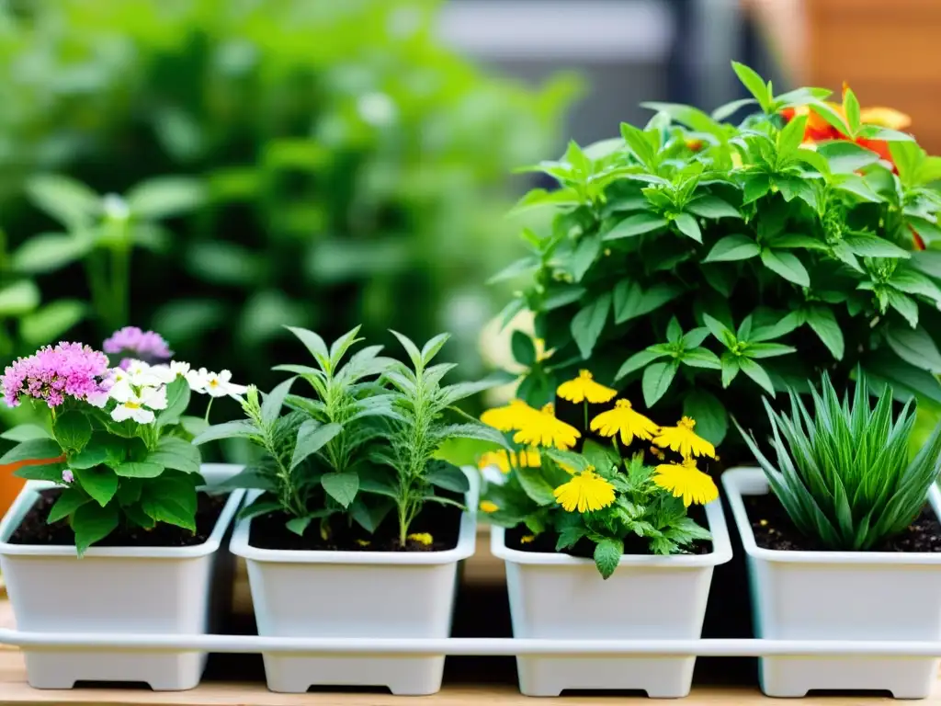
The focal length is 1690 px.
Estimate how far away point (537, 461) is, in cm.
113.8
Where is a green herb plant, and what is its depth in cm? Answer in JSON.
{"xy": [352, 437], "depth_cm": 110.0}
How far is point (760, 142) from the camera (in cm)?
109.5
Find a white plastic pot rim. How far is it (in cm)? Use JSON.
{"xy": [366, 557], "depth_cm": 106.2}
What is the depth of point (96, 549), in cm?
107.1
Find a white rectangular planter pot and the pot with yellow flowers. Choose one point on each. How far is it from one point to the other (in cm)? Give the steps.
White rectangular planter pot: pixel (356, 607), depth ~ 107.8 cm
Pot with yellow flowers: pixel (604, 538), depth ~ 106.0 cm
Difference across the image ~ 16.4 cm
Depth difference = 107.8 - 106.0 = 1.8 cm
Distance = sqrt(difference across the image**2 + depth difference**2) = sqrt(16.4**2 + 1.8**2) = 16.5 cm
